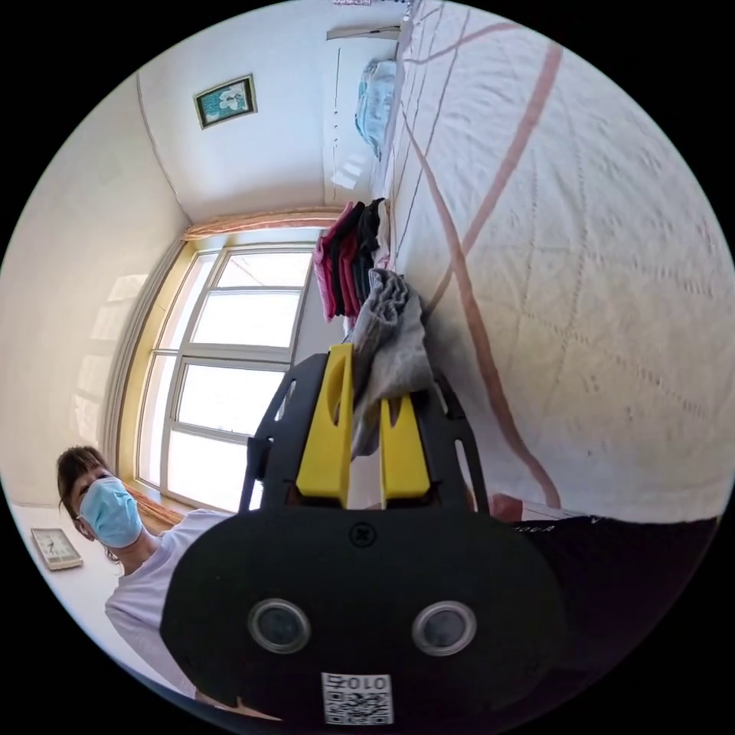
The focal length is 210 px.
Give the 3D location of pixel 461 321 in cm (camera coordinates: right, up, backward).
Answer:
(7.2, 4.2, -15.2)

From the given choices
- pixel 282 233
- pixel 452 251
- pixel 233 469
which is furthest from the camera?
pixel 282 233

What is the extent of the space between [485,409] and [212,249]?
349.0 centimetres

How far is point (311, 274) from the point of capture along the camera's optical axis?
193.1 centimetres

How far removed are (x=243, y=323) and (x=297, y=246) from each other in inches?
44.90

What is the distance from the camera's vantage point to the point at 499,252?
0.320 ft

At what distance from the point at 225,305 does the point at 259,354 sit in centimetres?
80.8

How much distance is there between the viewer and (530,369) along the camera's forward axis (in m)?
0.093

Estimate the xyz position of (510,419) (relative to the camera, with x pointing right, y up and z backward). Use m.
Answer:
(0.091, -0.028, -0.118)

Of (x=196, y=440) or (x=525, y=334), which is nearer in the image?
(x=525, y=334)

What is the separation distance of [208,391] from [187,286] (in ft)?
5.150

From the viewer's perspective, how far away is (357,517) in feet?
0.159

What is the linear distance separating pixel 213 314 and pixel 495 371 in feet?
8.543

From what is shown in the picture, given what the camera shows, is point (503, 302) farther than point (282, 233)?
No

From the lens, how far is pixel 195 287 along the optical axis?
6.737ft

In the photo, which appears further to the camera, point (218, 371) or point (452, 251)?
point (218, 371)

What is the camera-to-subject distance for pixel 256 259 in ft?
7.245

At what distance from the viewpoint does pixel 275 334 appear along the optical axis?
1.906m

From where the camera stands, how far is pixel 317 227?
194.4 centimetres

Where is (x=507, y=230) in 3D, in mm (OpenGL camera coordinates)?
(77, 80, -87)

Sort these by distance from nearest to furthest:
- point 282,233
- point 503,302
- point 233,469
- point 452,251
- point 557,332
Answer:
point 557,332, point 503,302, point 452,251, point 233,469, point 282,233

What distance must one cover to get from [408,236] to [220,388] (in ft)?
6.759

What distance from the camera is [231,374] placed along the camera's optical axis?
1.789 meters
